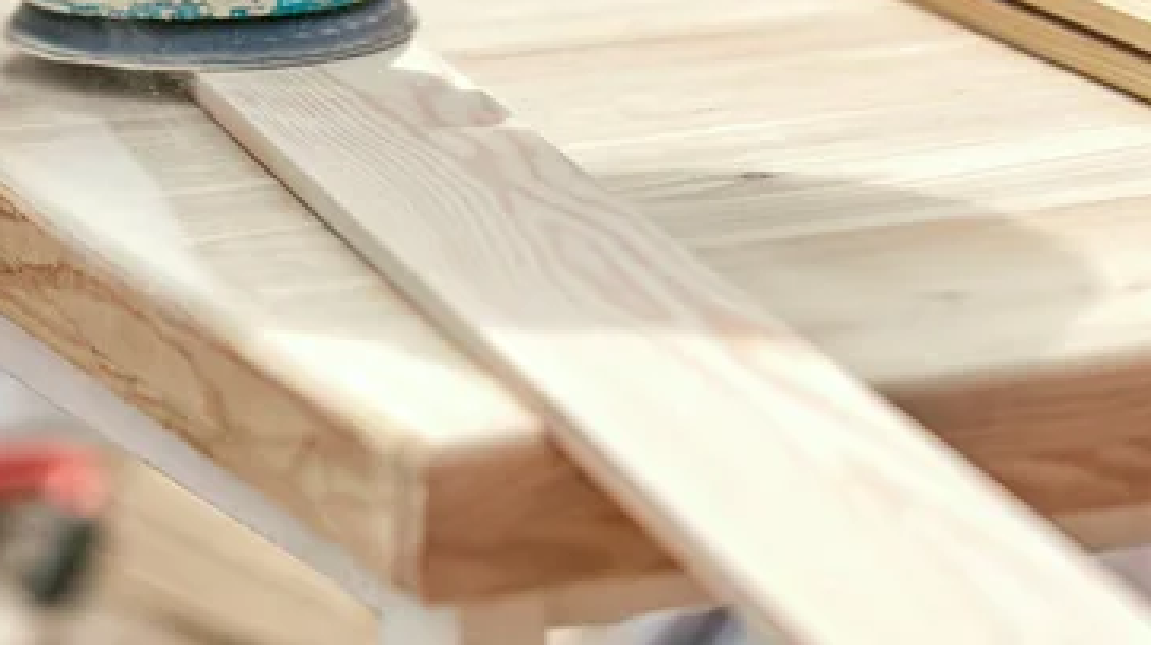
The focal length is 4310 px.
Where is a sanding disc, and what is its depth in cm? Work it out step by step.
Position in the image: (214, 39)
Endpoints: (11, 42), (411, 33)
Size in pixels = √((411 − 11)² + (42 − 33)²) = 400 px
True size ≈ 12.3 cm
Depth = focal length × true size ÷ size in pixels = 4310 × 12.3 ÷ 400 = 132.5 cm
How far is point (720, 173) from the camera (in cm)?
123.2
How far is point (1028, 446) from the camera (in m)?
1.10
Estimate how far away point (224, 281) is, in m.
1.14
